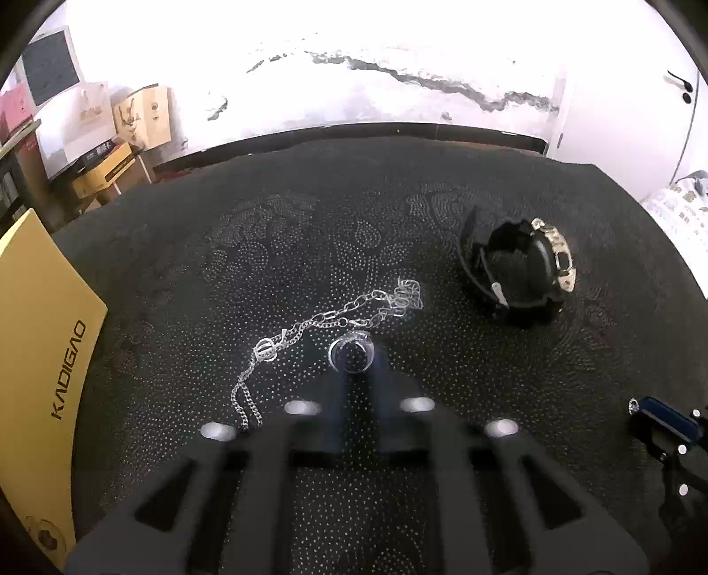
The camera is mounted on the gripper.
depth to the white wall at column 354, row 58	969 millimeters
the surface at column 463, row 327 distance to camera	140 millimeters
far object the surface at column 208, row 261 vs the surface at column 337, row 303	the surface at column 208, row 261
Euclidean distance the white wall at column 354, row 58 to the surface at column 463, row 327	1399 millimeters
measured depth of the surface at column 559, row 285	111 millimeters
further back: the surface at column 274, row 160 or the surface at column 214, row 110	the surface at column 214, row 110
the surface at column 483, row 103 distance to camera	1159 millimeters
